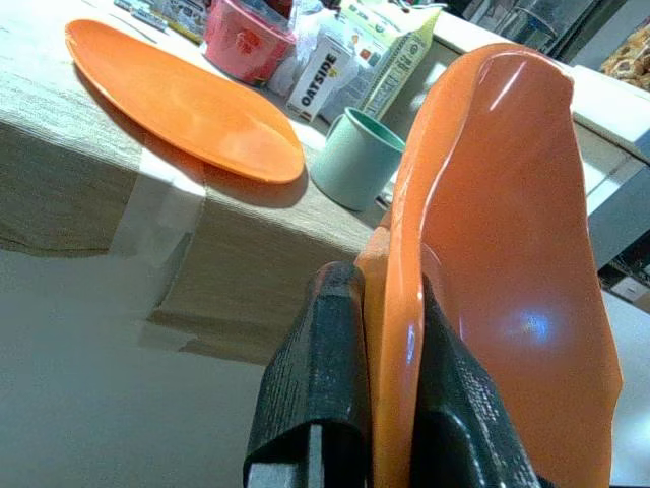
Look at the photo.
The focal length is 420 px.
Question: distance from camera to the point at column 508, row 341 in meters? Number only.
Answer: 0.201

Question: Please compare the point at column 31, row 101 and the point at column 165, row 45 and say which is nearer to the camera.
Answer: point at column 31, row 101

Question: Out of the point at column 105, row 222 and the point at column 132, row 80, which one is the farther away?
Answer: point at column 132, row 80

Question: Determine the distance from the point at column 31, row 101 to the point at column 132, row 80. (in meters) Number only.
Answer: 0.112

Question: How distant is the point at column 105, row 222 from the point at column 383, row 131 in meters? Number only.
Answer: 0.309

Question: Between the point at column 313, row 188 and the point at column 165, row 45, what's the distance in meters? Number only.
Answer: 0.295

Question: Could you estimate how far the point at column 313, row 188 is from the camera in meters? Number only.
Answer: 0.433

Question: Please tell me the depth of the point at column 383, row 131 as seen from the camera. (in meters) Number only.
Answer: 0.475

